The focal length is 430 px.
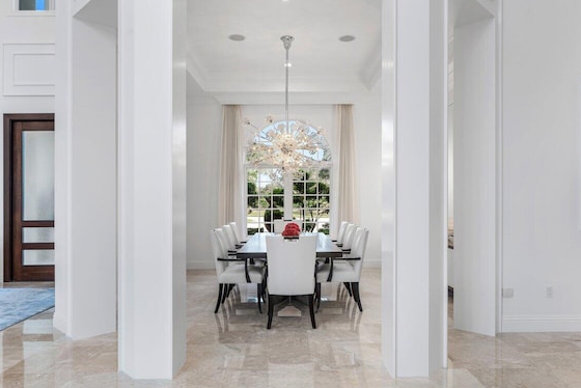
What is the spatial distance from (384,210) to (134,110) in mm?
1877

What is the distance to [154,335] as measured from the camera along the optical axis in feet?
9.24

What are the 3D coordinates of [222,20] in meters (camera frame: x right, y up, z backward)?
(-0.83, 2.11, -5.19)

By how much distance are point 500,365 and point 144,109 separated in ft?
10.0

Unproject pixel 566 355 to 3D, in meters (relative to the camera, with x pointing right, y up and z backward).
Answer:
(2.10, -1.23, -3.30)

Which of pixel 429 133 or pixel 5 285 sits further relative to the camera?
pixel 5 285

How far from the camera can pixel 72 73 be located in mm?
3689

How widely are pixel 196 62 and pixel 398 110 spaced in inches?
175

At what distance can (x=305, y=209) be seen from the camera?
7.87 m

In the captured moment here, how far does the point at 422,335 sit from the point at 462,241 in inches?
55.0

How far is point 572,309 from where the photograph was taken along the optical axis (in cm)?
392

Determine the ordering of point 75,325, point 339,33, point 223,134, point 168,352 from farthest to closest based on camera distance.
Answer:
point 223,134
point 339,33
point 75,325
point 168,352

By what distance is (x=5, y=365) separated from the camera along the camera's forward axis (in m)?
2.98

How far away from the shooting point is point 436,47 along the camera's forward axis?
2974 millimetres

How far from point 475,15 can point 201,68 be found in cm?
438

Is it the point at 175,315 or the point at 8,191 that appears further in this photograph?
the point at 8,191

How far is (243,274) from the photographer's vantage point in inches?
175

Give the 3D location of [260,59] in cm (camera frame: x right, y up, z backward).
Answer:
(-47, 211, -672)

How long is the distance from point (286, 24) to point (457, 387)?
4.37 m

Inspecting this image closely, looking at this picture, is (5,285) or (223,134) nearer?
(5,285)

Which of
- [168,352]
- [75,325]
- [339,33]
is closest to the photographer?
[168,352]

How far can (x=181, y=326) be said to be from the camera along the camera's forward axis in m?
2.99

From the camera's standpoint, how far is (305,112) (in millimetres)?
7796
